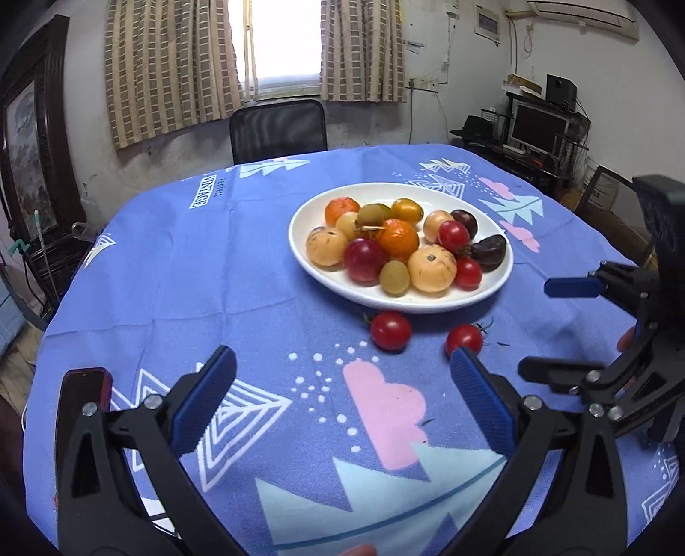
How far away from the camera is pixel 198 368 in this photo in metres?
0.180

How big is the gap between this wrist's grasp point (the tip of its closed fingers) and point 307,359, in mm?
78

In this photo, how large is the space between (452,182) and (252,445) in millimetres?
523

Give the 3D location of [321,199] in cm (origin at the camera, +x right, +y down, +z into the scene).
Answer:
(-2.8, -9.6, 34.1)

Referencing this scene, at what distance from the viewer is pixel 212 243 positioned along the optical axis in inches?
12.54

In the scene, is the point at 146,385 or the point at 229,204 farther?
the point at 229,204

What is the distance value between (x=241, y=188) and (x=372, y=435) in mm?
458

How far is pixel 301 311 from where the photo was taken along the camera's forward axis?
23.2 cm

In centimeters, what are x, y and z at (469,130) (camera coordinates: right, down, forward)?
(78.6, -86.9, 131.0)

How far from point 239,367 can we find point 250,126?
1094mm

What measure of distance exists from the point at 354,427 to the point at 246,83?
4.507 feet

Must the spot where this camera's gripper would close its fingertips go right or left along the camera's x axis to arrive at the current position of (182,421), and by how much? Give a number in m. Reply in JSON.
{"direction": "left", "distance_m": 0.048}

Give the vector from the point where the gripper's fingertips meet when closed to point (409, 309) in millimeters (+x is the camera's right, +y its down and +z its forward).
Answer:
(51, -6, 62)

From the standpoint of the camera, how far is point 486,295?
0.644 ft

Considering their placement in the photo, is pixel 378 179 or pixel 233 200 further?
pixel 378 179

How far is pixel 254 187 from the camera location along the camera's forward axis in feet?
1.489

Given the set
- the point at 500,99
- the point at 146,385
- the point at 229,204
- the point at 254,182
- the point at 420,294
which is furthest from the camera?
the point at 500,99

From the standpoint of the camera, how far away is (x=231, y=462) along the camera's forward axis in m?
0.125

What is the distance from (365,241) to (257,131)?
1.020 metres

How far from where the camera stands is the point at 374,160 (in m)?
0.563

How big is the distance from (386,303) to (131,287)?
11.59 inches

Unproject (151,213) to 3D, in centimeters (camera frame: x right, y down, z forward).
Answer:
(-37.0, -11.4, 40.2)

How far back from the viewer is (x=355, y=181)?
47.5 cm

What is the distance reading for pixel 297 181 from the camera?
1.542 ft

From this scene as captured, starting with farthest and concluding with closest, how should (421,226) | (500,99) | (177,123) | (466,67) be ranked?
(500,99)
(466,67)
(177,123)
(421,226)

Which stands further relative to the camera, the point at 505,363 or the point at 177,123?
the point at 177,123

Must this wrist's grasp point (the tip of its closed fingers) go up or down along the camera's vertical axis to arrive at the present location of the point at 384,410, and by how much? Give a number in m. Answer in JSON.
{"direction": "down", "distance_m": 0.062}
